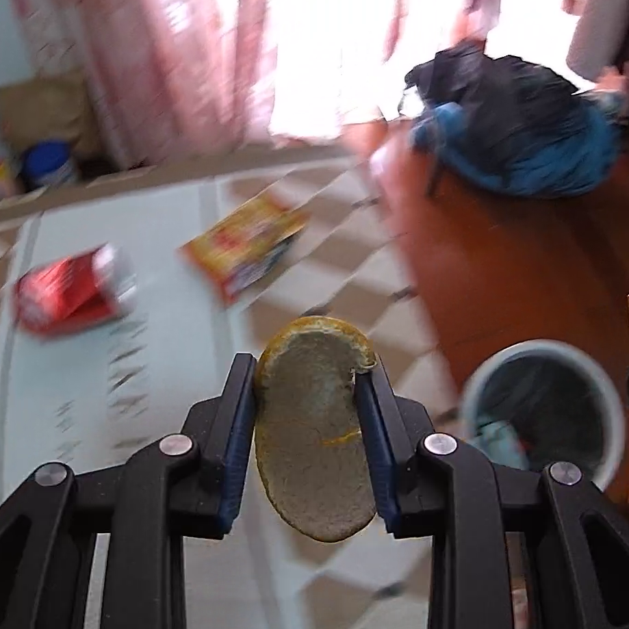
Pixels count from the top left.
If you stood in front of the camera looking at it, would the bin near (542, 418) be on your left?
(a) no (b) yes
Answer: b
The bin near (542, 418) would fall on which page of a book spread, left or right, if the image is printed mirrored?
(a) left (b) right
Answer: a
